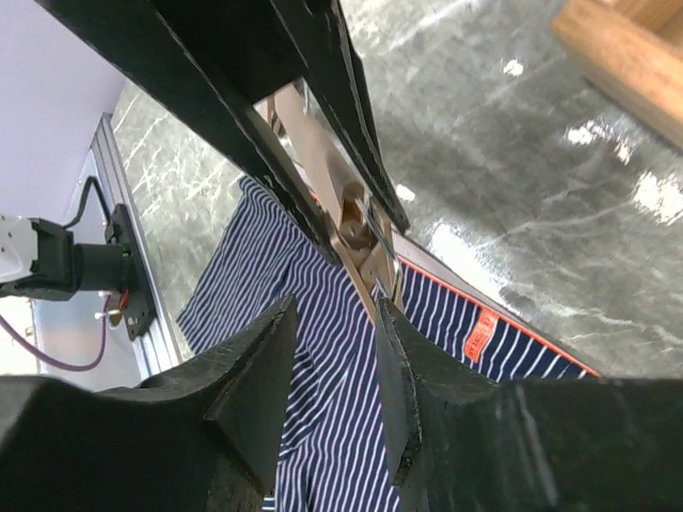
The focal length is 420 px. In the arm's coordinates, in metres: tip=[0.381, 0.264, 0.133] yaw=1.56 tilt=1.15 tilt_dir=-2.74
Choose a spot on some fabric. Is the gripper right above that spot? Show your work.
Fabric: pixel (333, 461)
Where the gripper would land: (479, 304)
Gap right in the image ≈ -0.116 m
Gap up in the image ≈ -0.113 m
Image right, in the arm's axes = (cos(yaw), sin(yaw)) = (cos(1.56), sin(1.56)) = (0.011, 1.000)
Image up, in the arm's axes = (-sin(yaw), cos(yaw)) = (-1.000, 0.011)
Move = gap right * image right + gap up * image up = -0.116 * (0.011, 1.000) + (-0.113) * (-1.000, 0.011) = (0.112, -0.117) m
New position = tip + move = (0.381, 0.264) + (0.112, -0.117) = (0.493, 0.147) m
Length of the move = sqrt(0.112^2 + (-0.117)^2) = 0.162 m
Lined up (within 0.02 m)? 0.162 >= 0.02, so no
